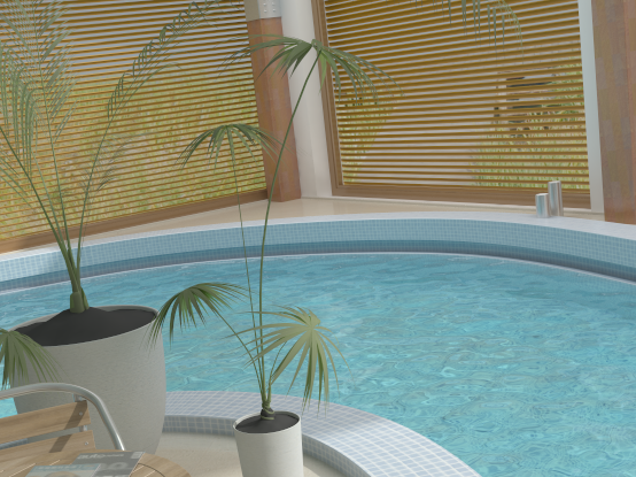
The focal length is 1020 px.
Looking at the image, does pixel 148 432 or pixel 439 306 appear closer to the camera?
pixel 148 432

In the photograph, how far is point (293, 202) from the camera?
1227 cm

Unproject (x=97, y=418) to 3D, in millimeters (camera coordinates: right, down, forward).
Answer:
(-858, 702, 3884)

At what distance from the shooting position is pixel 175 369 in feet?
21.6

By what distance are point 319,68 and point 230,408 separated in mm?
8084

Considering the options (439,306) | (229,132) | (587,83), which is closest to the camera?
(229,132)

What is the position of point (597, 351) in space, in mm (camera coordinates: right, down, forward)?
(1612, 656, 6096)

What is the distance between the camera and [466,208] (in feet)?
33.8

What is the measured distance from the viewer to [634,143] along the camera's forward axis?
837 cm

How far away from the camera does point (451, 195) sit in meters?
10.8

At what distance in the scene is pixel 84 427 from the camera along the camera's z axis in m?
2.99

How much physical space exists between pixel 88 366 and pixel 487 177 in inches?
544

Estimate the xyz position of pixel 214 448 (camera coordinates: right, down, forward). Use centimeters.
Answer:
(-45, 91, 438)

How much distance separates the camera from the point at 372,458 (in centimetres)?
390

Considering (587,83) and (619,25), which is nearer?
(619,25)

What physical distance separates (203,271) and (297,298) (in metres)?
1.87

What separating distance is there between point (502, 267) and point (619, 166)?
1.22 m

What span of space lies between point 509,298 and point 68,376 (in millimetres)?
4408

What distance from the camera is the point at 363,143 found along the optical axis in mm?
12234

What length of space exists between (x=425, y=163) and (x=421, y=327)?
10656 millimetres

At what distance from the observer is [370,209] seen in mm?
10966

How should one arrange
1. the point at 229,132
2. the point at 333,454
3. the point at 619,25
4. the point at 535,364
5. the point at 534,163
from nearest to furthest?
1. the point at 229,132
2. the point at 333,454
3. the point at 535,364
4. the point at 619,25
5. the point at 534,163

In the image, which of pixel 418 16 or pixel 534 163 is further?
pixel 534 163
